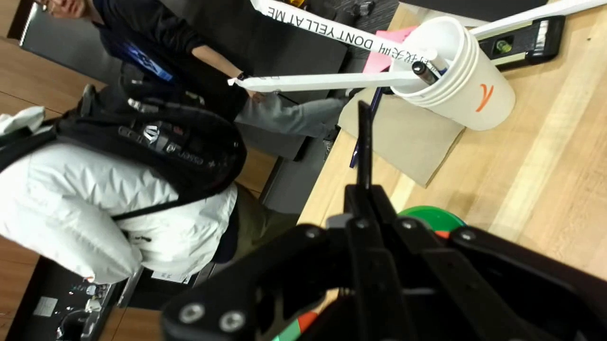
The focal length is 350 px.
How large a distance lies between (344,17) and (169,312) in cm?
281.7

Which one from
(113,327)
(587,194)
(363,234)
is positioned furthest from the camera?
(113,327)

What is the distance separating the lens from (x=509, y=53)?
1.206 ft

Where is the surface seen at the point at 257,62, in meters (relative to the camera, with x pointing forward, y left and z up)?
(2.283, 0.303, 0.710)

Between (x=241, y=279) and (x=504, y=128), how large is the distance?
0.356m

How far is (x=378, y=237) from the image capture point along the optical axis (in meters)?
0.115

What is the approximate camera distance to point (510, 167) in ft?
1.122

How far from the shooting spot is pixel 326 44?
2441mm

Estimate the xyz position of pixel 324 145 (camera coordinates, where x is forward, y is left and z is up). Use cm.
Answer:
(243.4, -14.4, 17.9)

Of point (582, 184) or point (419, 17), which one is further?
point (419, 17)

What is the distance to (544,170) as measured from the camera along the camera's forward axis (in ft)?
1.036

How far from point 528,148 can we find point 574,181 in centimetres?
5.4

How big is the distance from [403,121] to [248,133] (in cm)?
205.5

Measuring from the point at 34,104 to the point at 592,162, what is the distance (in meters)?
2.750

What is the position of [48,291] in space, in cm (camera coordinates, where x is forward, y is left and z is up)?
(275.0, 202.1, -95.8)

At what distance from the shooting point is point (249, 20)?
7.168 ft

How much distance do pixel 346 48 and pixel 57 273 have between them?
2827 mm

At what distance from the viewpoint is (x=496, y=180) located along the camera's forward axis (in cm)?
35.0

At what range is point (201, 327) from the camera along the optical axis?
7.8 centimetres

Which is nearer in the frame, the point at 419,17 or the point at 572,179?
the point at 572,179

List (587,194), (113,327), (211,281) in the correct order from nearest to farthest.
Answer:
(211,281) < (587,194) < (113,327)

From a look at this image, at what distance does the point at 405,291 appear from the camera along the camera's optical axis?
9.5cm

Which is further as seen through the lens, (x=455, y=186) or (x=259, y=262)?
(x=455, y=186)
